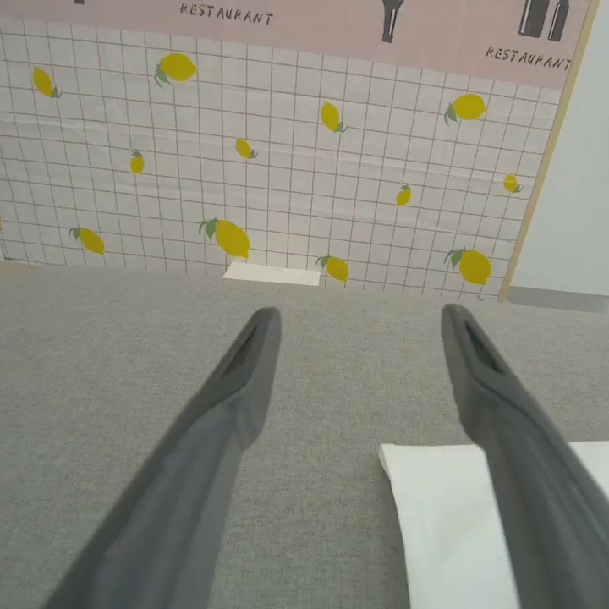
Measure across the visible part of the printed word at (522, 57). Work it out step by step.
True size ≈ 17.0 cm
Opposite edges: (486, 52), (569, 64)
Size in pixels = sqrt((569 - 486)^2 + (64 - 52)^2) = 84 px
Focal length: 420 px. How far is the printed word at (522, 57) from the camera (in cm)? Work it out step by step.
Distance = focal length * true size / size in pixels = 420 * 17.0 / 84 = 85.0 cm
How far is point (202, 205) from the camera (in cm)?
95.7
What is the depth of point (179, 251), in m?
1.017
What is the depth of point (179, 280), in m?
0.489
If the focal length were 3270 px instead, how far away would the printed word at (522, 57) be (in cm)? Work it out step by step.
Distance = focal length * true size / size in pixels = 3270 * 17.0 / 84 = 661.8 cm
